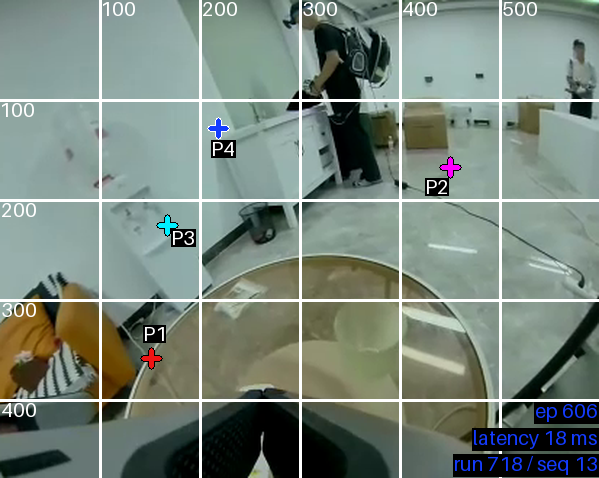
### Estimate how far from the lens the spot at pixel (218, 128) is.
Seen from the camera, the spot at pixel (218, 128) lies at a depth of 1.672 m.

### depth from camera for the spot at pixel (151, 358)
The depth at the spot at pixel (151, 358) is 0.364 m.

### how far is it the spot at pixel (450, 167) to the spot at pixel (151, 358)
In the real scene, the spot at pixel (450, 167) and the spot at pixel (151, 358) are separated by 2.836 m, point to point.

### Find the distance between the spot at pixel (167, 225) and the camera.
The picture puts the spot at pixel (167, 225) at a depth of 1.114 m.

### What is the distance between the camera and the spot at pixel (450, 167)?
The estimated depth of the spot at pixel (450, 167) from the camera is 2.170 m.

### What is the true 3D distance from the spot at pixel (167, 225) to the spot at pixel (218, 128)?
The real-world distance between the spot at pixel (167, 225) and the spot at pixel (218, 128) is approximately 1.002 m.

